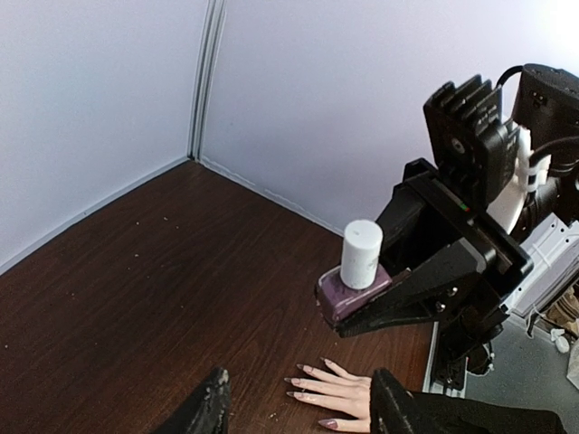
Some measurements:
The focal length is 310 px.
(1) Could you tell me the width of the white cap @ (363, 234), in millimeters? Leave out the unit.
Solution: 16
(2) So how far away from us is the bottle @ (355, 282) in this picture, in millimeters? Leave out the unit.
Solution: 134
